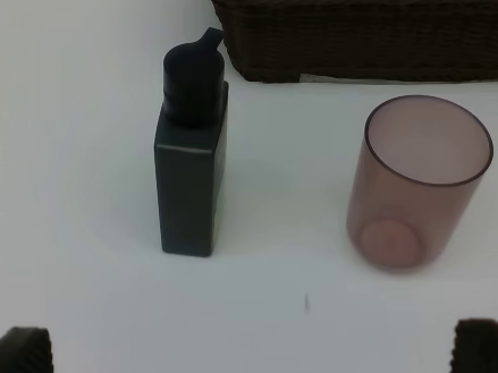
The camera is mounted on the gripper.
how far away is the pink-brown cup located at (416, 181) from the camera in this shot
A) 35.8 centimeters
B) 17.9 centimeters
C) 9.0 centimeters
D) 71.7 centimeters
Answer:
A
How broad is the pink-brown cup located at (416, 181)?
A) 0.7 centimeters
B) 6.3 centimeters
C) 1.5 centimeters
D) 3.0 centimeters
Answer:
B
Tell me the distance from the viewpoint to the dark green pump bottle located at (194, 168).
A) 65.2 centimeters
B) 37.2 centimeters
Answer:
B
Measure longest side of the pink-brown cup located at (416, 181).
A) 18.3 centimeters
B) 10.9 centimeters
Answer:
B
